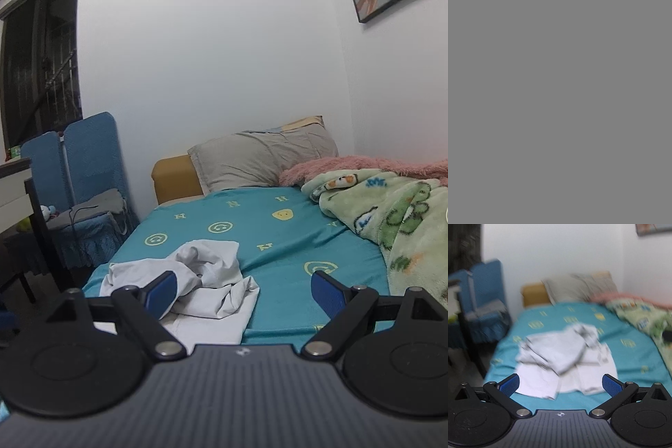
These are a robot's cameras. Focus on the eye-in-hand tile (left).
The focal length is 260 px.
Could you estimate how far the spot at (78, 199) is from the camera? -> ~136.5cm.
From the camera, how far is the grey pillow near (260, 161)? -> ~110.2cm.
I need to know which is nearer the camera, the spot at (373, 28) or the spot at (194, 56). -> The spot at (373, 28).
What distance is the yellow headboard near (174, 177) from the camera at? -> ~121.9cm.
How far back from the lens is the spot at (106, 256)? -> ~108.9cm.
Not the pixel distance, the real one: how far is the spot at (373, 28) from the yellow headboard near (174, 177)? -> ~118.1cm.
What's the camera depth reading for the spot at (55, 108)? -> ~132.2cm.
